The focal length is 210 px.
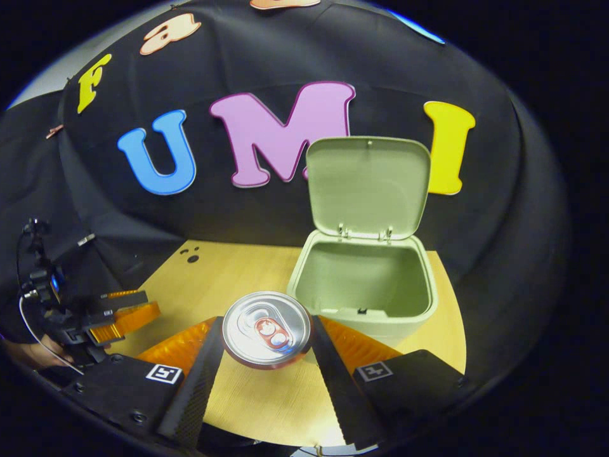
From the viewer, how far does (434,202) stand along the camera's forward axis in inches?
20.19

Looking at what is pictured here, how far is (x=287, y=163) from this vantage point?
0.49 meters

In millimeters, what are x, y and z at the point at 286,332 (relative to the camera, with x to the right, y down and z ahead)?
(-9, 77, 119)

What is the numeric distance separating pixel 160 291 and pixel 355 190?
0.73 m

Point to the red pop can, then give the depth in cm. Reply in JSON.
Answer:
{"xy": [266, 331], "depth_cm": 11.7}

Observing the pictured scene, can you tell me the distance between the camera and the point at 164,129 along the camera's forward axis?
1.368 feet

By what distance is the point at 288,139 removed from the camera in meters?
0.45

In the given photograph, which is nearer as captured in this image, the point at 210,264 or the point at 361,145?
the point at 361,145

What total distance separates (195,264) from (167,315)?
0.28 m

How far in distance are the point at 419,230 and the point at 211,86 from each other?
2.517 ft

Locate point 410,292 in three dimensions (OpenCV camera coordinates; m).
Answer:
(0.185, 0.118, 0.299)

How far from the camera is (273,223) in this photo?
0.67m

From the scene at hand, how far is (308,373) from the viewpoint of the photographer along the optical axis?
1.123ft

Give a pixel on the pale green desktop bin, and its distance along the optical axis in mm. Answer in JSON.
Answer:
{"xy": [366, 285], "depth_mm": 441}

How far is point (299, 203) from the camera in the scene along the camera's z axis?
587 millimetres

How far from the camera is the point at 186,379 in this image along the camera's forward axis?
54 mm

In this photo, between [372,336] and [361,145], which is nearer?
[372,336]

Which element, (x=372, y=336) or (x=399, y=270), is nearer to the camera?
(x=372, y=336)

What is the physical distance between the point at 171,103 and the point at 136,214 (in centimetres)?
61.0
